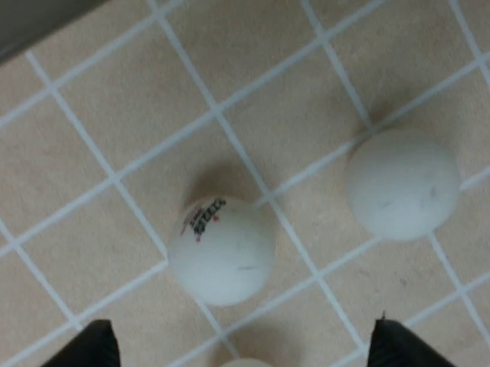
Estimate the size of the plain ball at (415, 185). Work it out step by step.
True size ~ 3.7 cm
Edges: (347, 185), (460, 185)
Size in pixels = 460 - 347 = 113 px
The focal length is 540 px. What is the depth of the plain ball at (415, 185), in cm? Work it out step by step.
Depth = focal length * true size / size in pixels = 540 * 3.7 / 113 = 17.7 cm
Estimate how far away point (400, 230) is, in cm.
18.8
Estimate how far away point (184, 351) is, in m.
0.232
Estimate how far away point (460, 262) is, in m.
0.230
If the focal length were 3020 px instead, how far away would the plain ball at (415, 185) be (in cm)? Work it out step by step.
Depth = focal length * true size / size in pixels = 3020 * 3.7 / 113 = 98.9 cm
